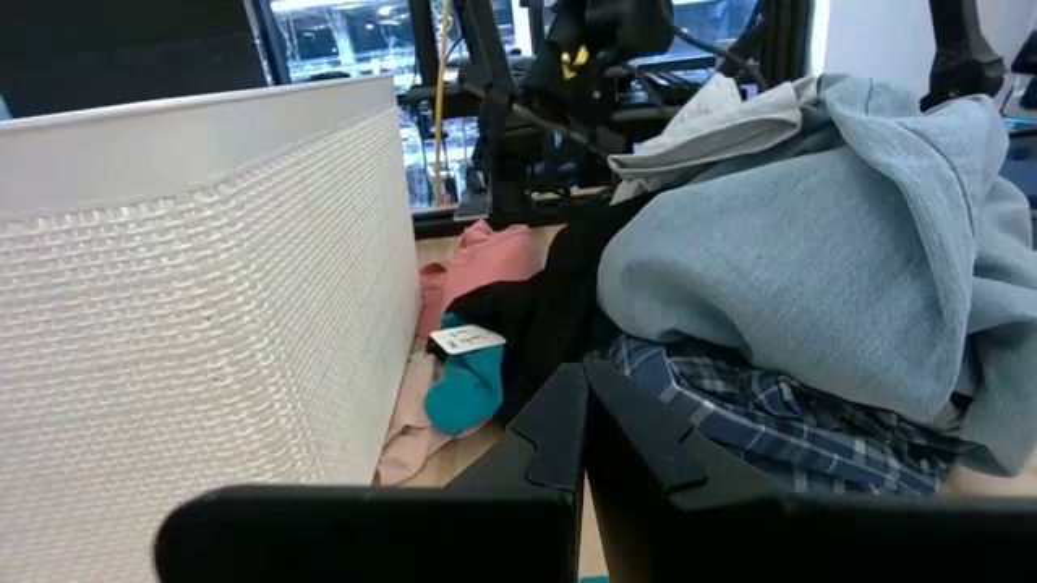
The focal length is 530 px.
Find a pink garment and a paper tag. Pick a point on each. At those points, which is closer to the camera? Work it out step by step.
Pink garment: at (495, 256), depth ≈ 49.2 cm
Paper tag: at (462, 339), depth ≈ 41.6 cm
Comparison: 41.6 < 49.2
Closer: paper tag
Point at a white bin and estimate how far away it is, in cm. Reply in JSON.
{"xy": [211, 264], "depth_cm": 18.3}
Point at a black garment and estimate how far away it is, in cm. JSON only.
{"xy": [541, 310], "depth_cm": 40.7}
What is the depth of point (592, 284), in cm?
38.4
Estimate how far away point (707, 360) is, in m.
0.300
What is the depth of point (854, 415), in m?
0.267
